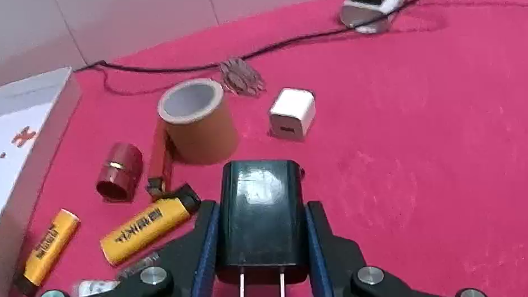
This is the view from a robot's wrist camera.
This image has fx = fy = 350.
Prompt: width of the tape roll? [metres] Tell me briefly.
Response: The tape roll measures 0.047 m across.

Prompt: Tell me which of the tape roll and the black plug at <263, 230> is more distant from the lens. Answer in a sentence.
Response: In this photo, of the tape roll and the black plug at <263, 230>, the more distant one is the tape roll.

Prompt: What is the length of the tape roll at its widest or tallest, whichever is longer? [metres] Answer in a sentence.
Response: The true length of the tape roll, not its pixel size, is 0.067 m.

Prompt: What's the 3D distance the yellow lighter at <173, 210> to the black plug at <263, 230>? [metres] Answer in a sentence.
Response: The distance from the yellow lighter at <173, 210> to the black plug at <263, 230> is 0.136 m.

